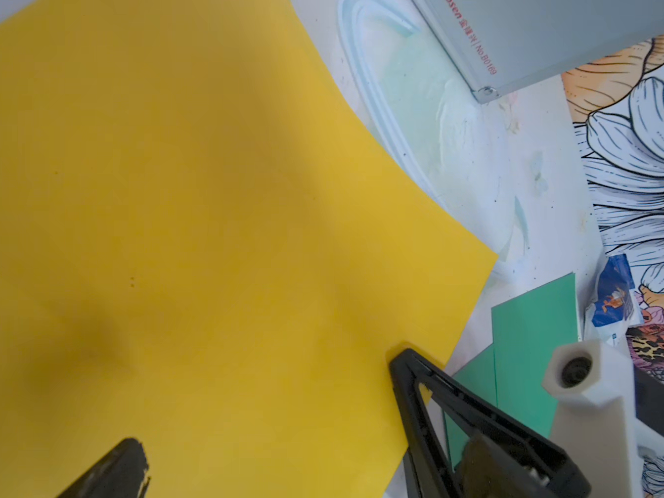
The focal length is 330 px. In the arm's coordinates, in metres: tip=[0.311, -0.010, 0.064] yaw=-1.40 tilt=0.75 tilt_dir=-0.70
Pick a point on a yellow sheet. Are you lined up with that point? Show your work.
Yellow sheet: pixel (145, 249)
Spot straight below the gripper: (233, 396)
Offset right in the image ≈ -0.033 m
Offset up in the image ≈ 0.057 m
Image right, in the arm's axes = (cos(yaw), sin(yaw)) = (cos(-1.40), sin(-1.40)) = (0.170, -0.985)
Image up, in the arm's axes = (-sin(yaw), cos(yaw)) = (0.985, 0.170)
Move = offset right × image right + offset up × image up = -0.033 × (0.170, -0.985) + 0.057 × (0.985, 0.170) = (0.051, 0.042) m
New position = tip + move = (0.311, -0.010) + (0.051, 0.042) = (0.362, 0.032) m
Distance to move = √(0.051² + 0.042²) = 0.066 m
Lined up (within 0.02 m)? 0.066 ≥ 0.02, so no
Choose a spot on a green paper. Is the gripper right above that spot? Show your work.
Green paper: pixel (534, 322)
Spot straight below the gripper: (233, 396)
Offset right in the image ≈ 0.324 m
Offset up in the image ≈ -0.004 m
Image right, in the arm's axes = (cos(yaw), sin(yaw)) = (cos(-1.40), sin(-1.40)) = (0.170, -0.985)
Image up, in the arm's axes = (-sin(yaw), cos(yaw)) = (0.985, 0.170)
Move = offset right × image right + offset up × image up = 0.324 × (0.170, -0.985) + (-0.004) × (0.985, 0.170) = (0.051, -0.320) m
New position = tip + move = (0.311, -0.010) + (0.051, -0.320) = (0.362, -0.330) m
Distance to move = √(0.051² + (-0.320)²) = 0.324 m
Lined up (within 0.02 m)? 0.324 ≥ 0.02, so no
